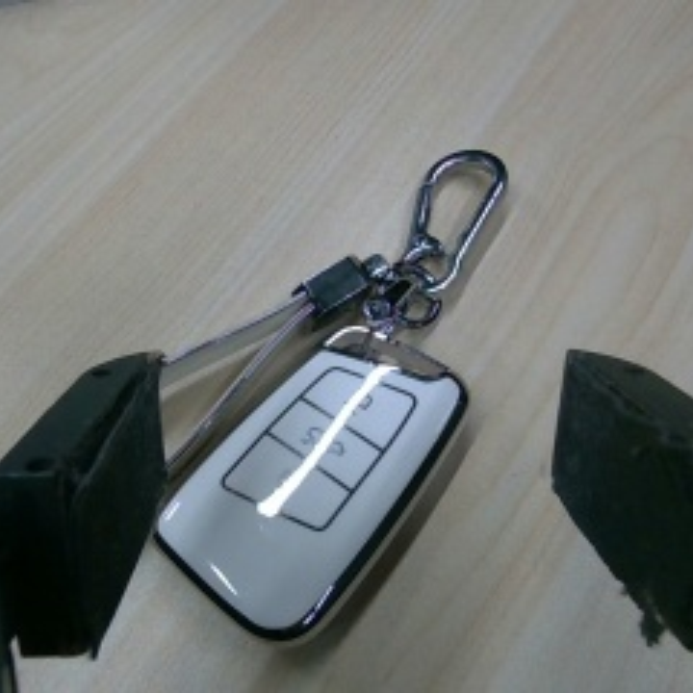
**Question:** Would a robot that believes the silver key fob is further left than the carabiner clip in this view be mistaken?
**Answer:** No

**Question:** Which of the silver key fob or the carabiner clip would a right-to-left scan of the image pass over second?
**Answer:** The silver key fob

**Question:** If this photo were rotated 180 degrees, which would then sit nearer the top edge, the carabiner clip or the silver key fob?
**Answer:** The silver key fob

